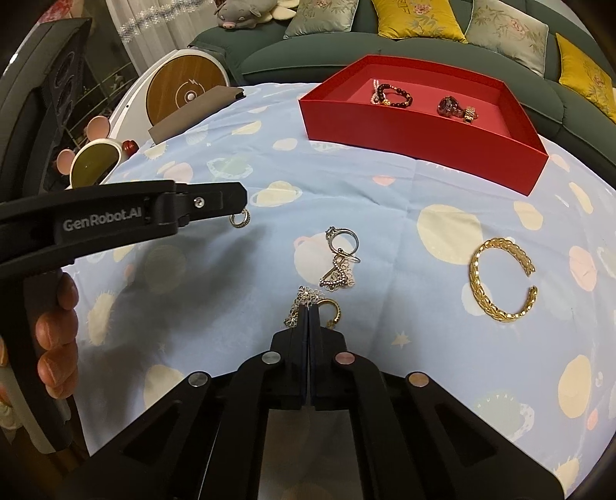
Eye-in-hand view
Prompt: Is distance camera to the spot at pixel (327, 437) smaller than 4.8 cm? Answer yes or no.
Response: no

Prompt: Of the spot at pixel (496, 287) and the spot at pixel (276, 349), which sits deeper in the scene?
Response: The more distant is the spot at pixel (496, 287).

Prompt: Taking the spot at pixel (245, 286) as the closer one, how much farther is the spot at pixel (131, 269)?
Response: My estimate is 3.6 cm.

